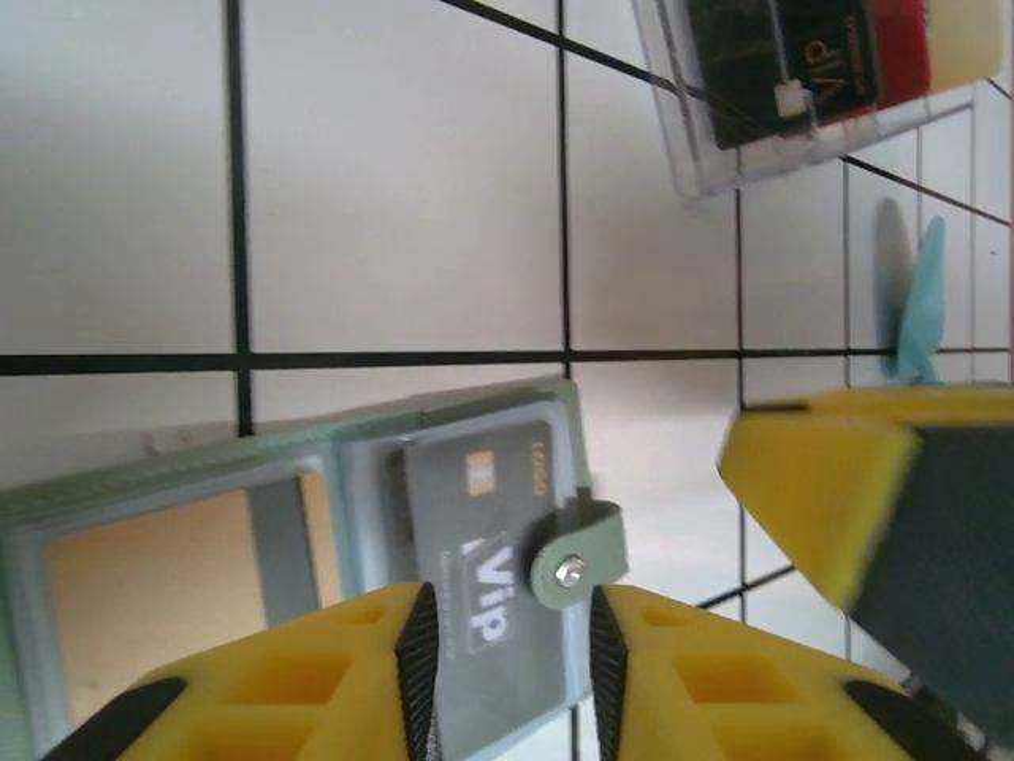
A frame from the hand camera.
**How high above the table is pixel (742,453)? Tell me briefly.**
It's 7.0 centimeters up.

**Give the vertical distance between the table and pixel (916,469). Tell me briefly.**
Its height is 10.7 centimeters.

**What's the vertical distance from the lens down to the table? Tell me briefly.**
The camera is at 14.7 centimeters.

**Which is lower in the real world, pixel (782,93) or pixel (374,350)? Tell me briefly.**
Pixel (374,350) is lower.

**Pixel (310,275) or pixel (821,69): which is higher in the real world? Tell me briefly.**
Pixel (821,69) is higher.

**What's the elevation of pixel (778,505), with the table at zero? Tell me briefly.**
It's 8.1 centimeters up.

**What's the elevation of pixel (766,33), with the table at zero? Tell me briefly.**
It's 3.3 centimeters up.

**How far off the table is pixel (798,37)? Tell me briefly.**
It's 4.0 centimeters up.

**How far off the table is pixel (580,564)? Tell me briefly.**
It's 1.5 centimeters up.

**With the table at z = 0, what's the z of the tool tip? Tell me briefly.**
I'd estimate 7.4 centimeters.

